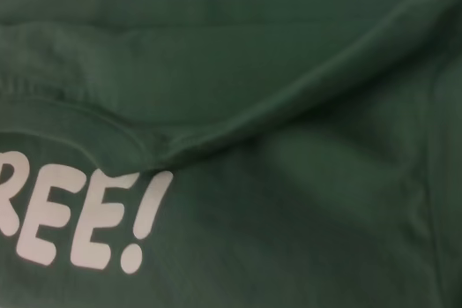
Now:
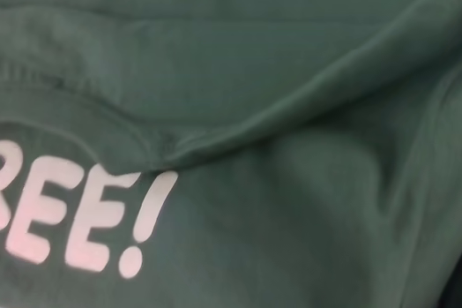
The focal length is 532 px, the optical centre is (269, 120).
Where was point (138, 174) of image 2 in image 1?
[137, 175]
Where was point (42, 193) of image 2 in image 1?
[48, 199]
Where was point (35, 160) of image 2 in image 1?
[41, 168]
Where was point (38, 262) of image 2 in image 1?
[46, 264]
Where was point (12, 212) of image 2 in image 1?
[21, 218]
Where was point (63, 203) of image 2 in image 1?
[68, 207]
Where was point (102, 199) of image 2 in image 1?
[104, 200]
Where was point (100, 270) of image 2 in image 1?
[102, 268]
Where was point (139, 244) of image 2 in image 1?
[139, 242]
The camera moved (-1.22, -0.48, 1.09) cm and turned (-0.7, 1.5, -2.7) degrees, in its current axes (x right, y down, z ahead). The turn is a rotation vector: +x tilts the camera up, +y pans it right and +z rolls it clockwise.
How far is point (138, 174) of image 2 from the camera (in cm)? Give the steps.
In image 1: (137, 175)
Lens distortion: small
Corrected for the turn = (137, 175) rotated by (0.7, -1.5, 2.7) degrees = (120, 162)
Disparity in x = 120 − 138 = -18 px
Pixels from centre = 120 − 269 = -149 px
Depth = (focal length × move right − pixels from centre × move ahead) ÷ disparity = (532 × (-1.22) − (-149) × 1.09) ÷ (-18) = (-649.04 − (-162.41)) ÷ (-18) = -486.63 ÷ (-18) = 27.0 cm
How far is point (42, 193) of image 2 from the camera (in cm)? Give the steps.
In image 1: (48, 199)
Lens distortion: small
Corrected for the turn = (48, 199) rotated by (0.7, -1.5, 2.7) degrees = (28, 182)
Disparity in x = 28 − 42 = -14 px
Pixels from centre = 28 − 269 = -241 px
Depth = (focal length × move right − pixels from centre × move ahead) ÷ disparity = (532 × (-1.22) − (-241) × 1.09) ÷ (-14) = (-649.04 − (-262.69)) ÷ (-14) = -386.35 ÷ (-14) = 27.6 cm
